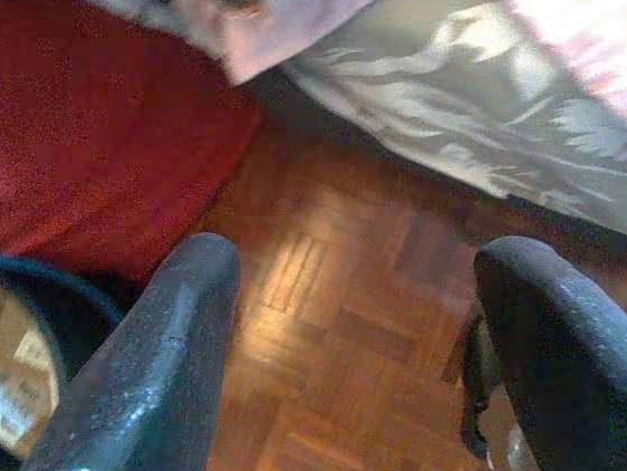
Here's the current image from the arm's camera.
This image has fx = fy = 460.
Operator: How far does the dark bin at (20, 346) lie from the point of view of this shot?
(1) 0.985 m
(2) 0.133 m
(3) 0.260 m
(4) 0.506 m
Robot: 4
Operator: What's farther from the viewpoint: pixel (617, 340) or pixel (372, 290)?
(1) pixel (372, 290)
(2) pixel (617, 340)
Robot: 1
Operator: Distance of pixel (308, 56) relative to pixel (537, 344)?
(1) 0.634 m
(2) 1.340 m
(3) 2.836 m
(4) 0.300 m
Robot: 4
